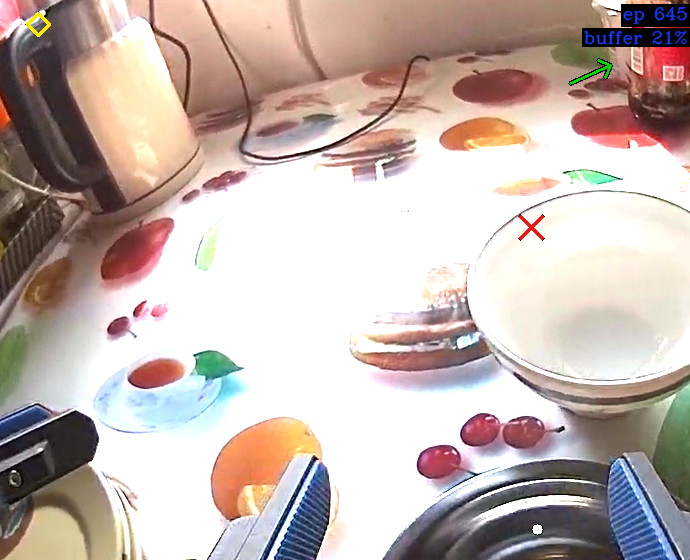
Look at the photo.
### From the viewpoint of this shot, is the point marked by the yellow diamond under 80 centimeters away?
yes

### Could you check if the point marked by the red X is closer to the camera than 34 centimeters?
yes

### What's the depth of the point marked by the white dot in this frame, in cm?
Estimated at 18.3 centimeters.

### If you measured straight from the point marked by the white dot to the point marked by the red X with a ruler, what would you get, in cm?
It's about 13.2 centimeters.

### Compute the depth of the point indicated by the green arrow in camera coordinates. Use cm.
The point indicated by the green arrow sits about 47.4 centimeters away.

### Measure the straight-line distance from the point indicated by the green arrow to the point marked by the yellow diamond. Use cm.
Just about 54.4 centimeters.

